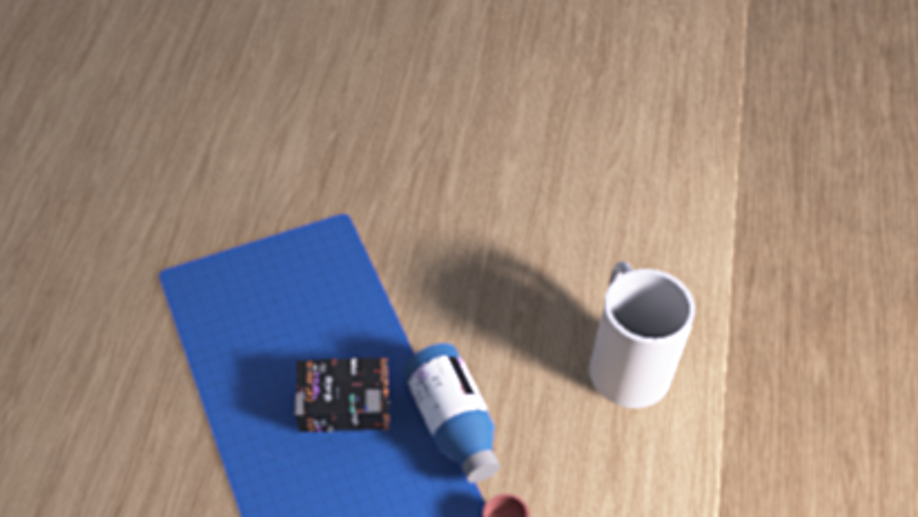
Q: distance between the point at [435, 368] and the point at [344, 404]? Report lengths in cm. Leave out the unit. 8.7
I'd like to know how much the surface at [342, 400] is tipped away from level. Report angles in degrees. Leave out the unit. 1
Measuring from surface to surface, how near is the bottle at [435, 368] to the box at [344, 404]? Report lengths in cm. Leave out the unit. 1.4
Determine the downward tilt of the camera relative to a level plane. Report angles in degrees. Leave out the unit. 53
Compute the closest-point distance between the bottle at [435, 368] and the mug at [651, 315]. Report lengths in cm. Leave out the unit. 11.1
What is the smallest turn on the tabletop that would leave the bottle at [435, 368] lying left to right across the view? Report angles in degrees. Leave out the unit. 67
